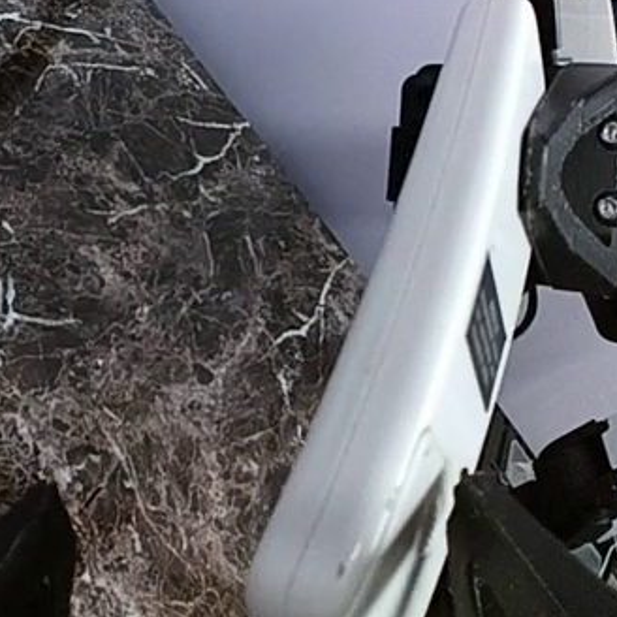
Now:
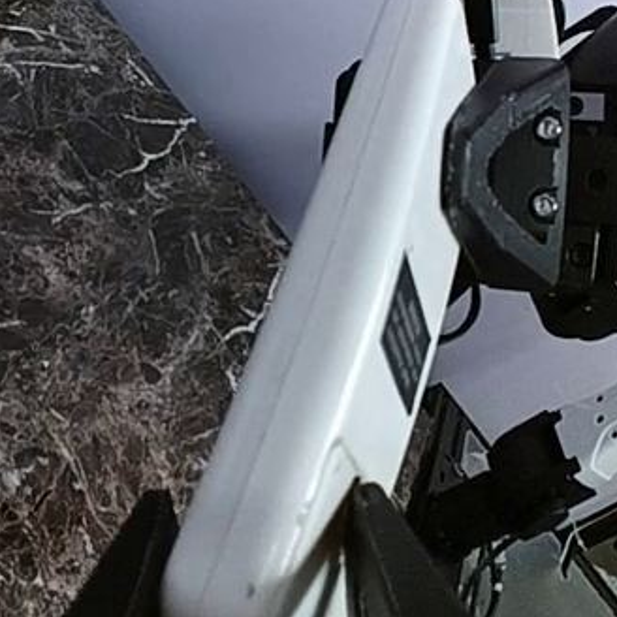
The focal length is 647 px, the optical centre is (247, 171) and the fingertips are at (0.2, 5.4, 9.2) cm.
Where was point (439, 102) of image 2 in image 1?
[517, 108]
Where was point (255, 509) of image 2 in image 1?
[347, 493]
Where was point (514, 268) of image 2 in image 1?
[580, 269]
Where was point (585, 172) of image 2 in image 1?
out of view
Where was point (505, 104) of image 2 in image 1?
[575, 109]
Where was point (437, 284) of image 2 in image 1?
[513, 285]
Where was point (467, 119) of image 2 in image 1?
[542, 125]
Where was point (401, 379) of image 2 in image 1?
[481, 374]
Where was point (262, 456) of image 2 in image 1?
[354, 442]
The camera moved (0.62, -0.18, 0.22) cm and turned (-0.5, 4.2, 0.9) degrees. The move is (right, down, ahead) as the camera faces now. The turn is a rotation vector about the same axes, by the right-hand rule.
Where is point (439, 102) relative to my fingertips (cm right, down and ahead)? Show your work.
Same point in image 1: (517, 108)
Lens distortion: too large to triangulate
Depth by eye: about 11.6 cm
Right of the camera: about 3.6 cm
Down from the camera: about -1.3 cm
From the fingertips = (right, down, depth) - fingertips = (3.6, -1.3, 11.6) - (0.2, 5.4, 9.2) = (3.4, -6.7, 2.4) cm
Would the fingertips close on that exact spot? no
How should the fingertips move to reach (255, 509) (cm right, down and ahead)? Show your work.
Same point in image 1: (347, 493)
Lens distortion: too large to triangulate
Depth by eye: about 7.2 cm
Right of the camera: about 0.1 cm
Down from the camera: about 4.1 cm
From the fingertips = (right, down, depth) - fingertips = (0.1, 4.1, 7.2) - (0.2, 5.4, 9.2) = (-0.1, -1.3, -2.0) cm
Would the fingertips close on that exact spot? no
